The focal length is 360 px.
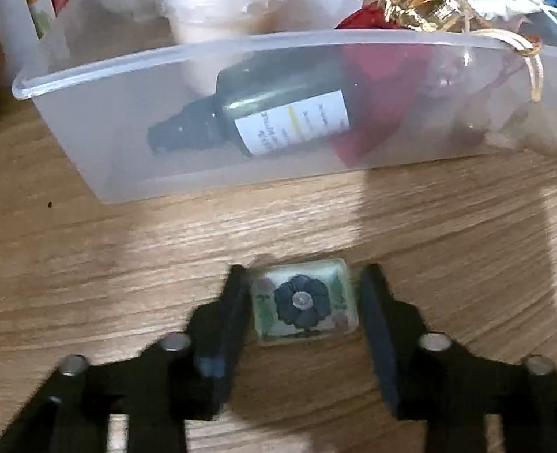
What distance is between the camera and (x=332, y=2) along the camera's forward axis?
0.600 ft

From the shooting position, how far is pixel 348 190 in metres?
0.15

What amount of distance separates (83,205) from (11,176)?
6.2 cm

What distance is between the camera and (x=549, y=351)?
11.2 centimetres

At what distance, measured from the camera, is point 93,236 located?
0.14 metres

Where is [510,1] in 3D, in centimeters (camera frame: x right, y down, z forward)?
(12.1, -11.6, 12.9)

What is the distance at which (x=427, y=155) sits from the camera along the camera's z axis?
6.17 inches

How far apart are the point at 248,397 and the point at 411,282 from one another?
75mm

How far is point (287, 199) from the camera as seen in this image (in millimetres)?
152

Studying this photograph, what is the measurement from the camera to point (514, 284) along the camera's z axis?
0.13 metres

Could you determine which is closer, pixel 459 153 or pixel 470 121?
pixel 470 121

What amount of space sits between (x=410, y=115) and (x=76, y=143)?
0.13 meters

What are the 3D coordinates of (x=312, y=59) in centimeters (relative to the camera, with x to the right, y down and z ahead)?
(1.0, -5.0, 9.8)

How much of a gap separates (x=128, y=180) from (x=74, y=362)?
0.275ft

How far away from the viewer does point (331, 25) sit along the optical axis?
0.20m

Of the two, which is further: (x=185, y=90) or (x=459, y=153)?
(x=459, y=153)

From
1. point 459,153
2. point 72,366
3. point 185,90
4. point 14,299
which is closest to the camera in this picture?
point 72,366

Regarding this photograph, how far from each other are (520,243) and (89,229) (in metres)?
0.20

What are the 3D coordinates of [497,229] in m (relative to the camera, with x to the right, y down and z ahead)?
(0.101, 0.004, 0.143)

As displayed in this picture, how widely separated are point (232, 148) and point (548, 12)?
17.5cm

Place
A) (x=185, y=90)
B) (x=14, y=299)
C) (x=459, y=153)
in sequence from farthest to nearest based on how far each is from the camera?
(x=459, y=153) > (x=14, y=299) > (x=185, y=90)

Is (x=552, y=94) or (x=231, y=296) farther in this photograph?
(x=552, y=94)

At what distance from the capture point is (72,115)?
99 millimetres
